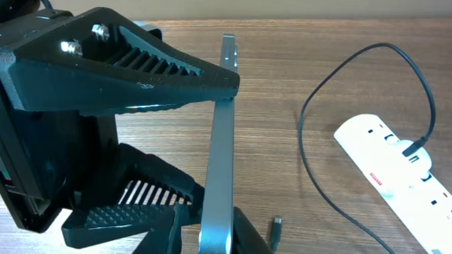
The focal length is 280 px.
How far in front of the tool tip does the socket at (405, 173) sit along the gripper's pointing direction, ignoring sideways offset?
[A] 13.5 in
[B] 7.7 in
B
Left or right: where is the socket at (405, 173) relative to the jaws?
[A] left
[B] right
B
